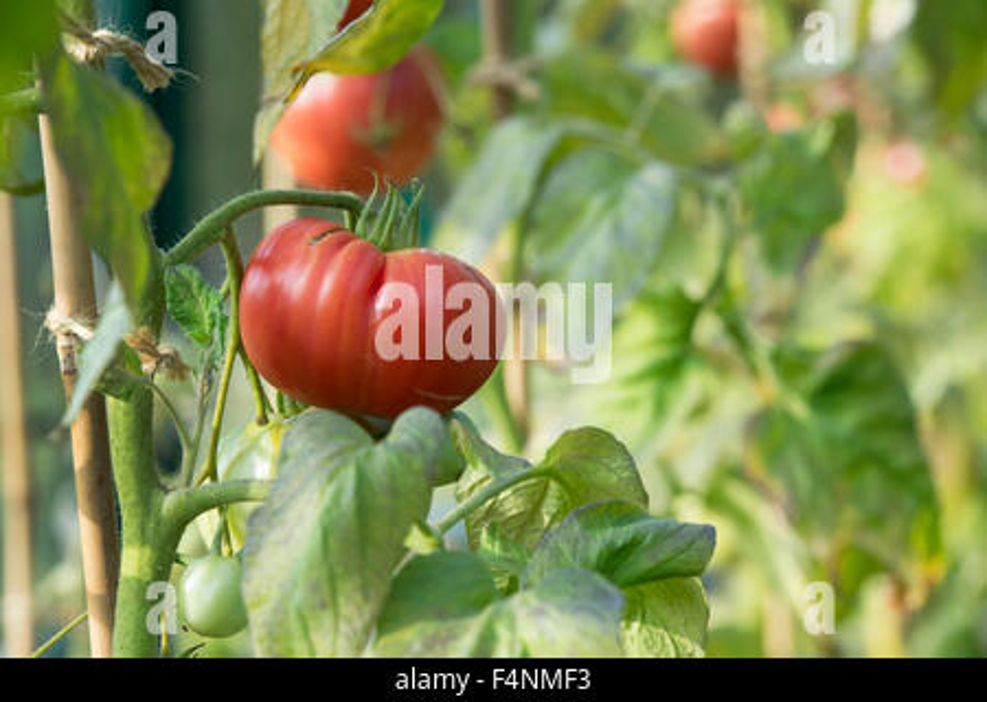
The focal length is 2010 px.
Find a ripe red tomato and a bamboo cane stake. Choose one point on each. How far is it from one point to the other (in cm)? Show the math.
Ripe red tomato: at (360, 310), depth ≈ 70.6 cm
Bamboo cane stake: at (93, 411), depth ≈ 70.7 cm
Difference across the image ≈ 10.1 cm
Depth difference = 70.7 − 70.6 = 0.1 cm
Distance = √(difference across the image² + depth difference²) = √(10.1² + 0.1²) = 10.1 cm
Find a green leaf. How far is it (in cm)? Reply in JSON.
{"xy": [110, 170], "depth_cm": 59.6}
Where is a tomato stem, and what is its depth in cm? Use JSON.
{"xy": [227, 360], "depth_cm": 73.0}
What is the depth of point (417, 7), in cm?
74.1
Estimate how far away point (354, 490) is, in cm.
63.7
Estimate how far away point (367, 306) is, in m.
0.705
